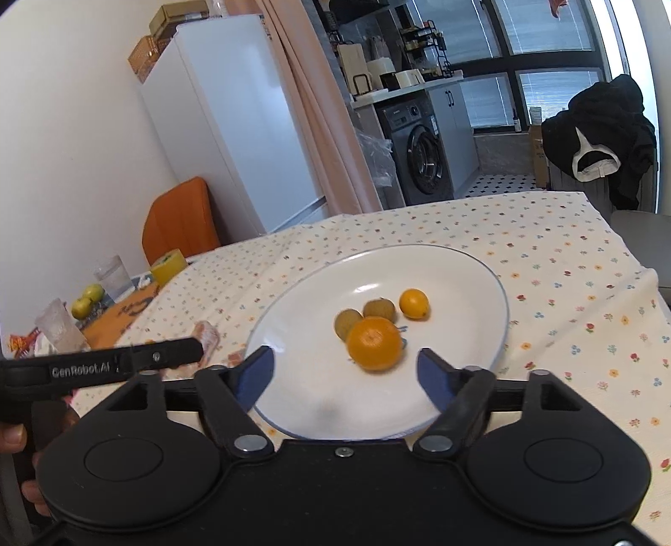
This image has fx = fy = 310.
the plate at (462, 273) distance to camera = 247 millimeters
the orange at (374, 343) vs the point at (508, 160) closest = The orange at (374, 343)
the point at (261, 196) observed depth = 1060 millimeters
